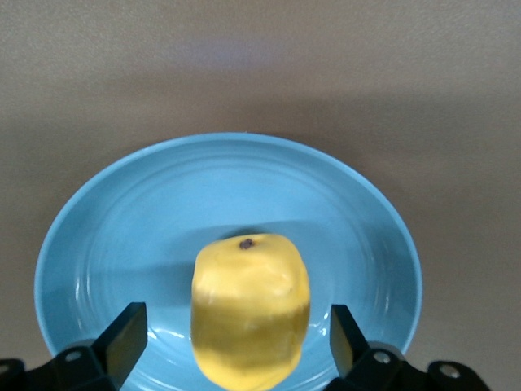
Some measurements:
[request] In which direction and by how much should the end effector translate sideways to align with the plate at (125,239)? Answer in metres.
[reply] left by 0.061
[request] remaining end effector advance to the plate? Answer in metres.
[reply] 0.006
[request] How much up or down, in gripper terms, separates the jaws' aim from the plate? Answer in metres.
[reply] up by 0.037
